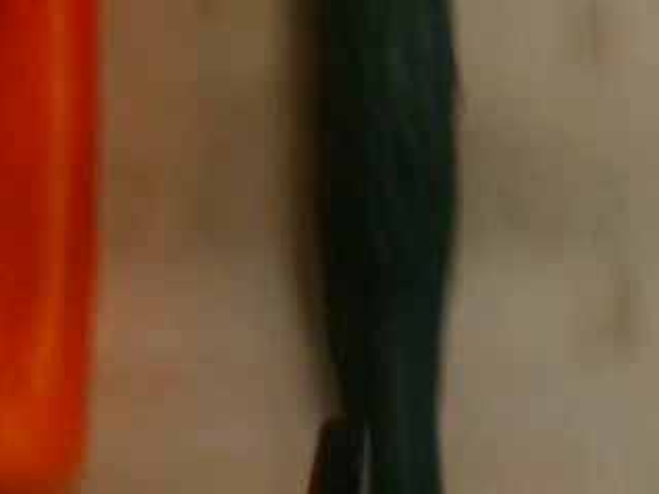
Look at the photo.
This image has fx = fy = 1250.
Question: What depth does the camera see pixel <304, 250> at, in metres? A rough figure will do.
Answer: The depth is 0.35 metres.

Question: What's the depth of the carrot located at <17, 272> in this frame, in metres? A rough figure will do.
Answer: About 0.33 metres.

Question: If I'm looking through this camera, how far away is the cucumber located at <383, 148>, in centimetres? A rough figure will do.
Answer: About 32 centimetres.

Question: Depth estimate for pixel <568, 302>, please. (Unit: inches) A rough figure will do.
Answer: Roughly 13 inches.

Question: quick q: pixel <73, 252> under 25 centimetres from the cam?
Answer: no

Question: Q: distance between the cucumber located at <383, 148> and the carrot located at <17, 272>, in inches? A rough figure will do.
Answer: Around 4 inches.

